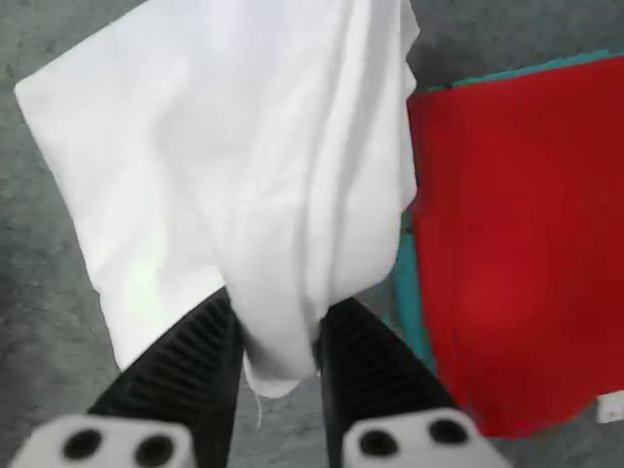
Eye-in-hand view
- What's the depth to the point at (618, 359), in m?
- Somewhere near 0.178 meters.
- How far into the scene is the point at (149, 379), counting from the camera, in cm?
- Depth: 8.9 centimeters.
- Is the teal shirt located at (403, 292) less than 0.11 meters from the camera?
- no
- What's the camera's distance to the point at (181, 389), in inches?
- 3.5 inches from the camera.
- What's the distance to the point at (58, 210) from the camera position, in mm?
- About 215 millimeters.
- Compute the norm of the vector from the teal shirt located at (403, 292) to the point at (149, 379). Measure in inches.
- Estimated: 5.6 inches.
